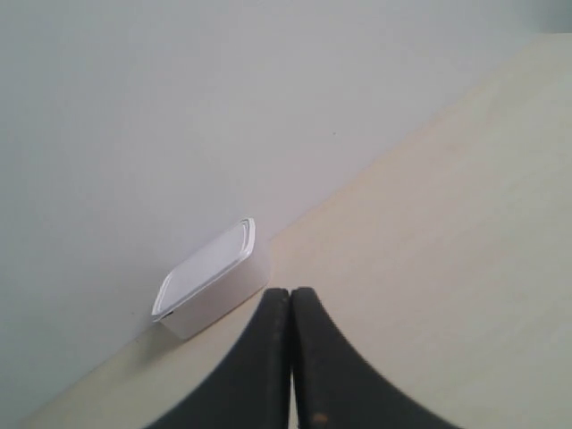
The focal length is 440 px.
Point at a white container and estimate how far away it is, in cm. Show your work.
Location: (225, 273)
Edges: (158, 321), (264, 244)
Apparent span = √((264 − 158)² + (321 − 244)²) = 131 px
True span ≈ 18.5 cm
Depth = focal length × true span / apparent span = 440 × 18.5 / 131 = 62.1 cm
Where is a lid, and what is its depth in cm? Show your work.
Location: (231, 248)
Edges: (154, 304), (254, 230)
Apparent span = √((254 − 154)² + (304 − 230)²) = 124 px
True span ≈ 19.2 cm
Depth = focal length × true span / apparent span = 440 × 19.2 / 124 = 68.1 cm
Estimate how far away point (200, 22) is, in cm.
60.2
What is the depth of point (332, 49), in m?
0.633
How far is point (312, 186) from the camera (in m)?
0.711
